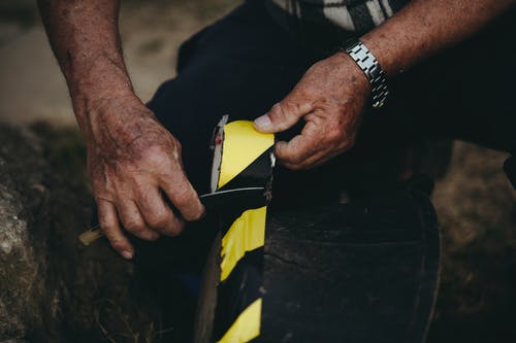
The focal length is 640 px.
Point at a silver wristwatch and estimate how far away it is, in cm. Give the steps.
Position in the image: (369, 71)
Edges: (355, 40), (384, 102)
Size in pixels = sqrt((384 - 355)^2 + (102 - 40)^2) = 68 px
True size: about 6.0 cm
Distance from the camera = focal length * true size / size in pixels = 640 * 6.0 / 68 = 56.5 cm
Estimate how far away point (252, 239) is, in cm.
49.4
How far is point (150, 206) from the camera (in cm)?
51.9
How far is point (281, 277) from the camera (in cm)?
48.3
